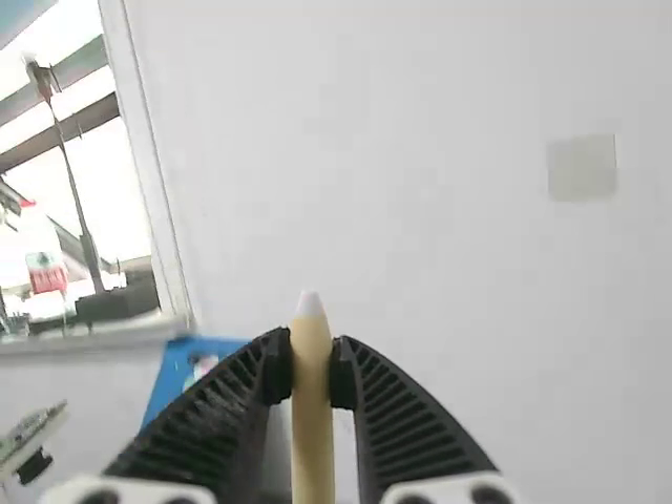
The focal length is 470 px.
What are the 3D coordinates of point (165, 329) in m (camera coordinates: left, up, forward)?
(0.271, -0.115, 0.710)

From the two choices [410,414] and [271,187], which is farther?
[271,187]

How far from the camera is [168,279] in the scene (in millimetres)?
716

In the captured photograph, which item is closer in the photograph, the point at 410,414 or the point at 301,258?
the point at 410,414

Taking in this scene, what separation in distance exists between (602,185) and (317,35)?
347mm

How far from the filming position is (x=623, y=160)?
0.423 metres

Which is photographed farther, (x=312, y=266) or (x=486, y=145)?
(x=312, y=266)

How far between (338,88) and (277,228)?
0.189m

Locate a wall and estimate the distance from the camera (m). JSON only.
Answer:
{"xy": [419, 158], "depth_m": 0.512}

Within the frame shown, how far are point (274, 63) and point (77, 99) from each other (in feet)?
1.851

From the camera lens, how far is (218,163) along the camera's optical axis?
64.4cm

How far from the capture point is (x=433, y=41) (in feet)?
1.603

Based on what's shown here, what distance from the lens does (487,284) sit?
49.8 centimetres

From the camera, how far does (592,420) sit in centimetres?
47.0

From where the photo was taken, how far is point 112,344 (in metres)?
0.800

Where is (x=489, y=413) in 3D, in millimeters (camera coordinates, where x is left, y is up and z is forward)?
(-156, -175, 517)

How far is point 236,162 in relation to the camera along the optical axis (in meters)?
0.631

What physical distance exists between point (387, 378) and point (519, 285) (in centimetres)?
41.3
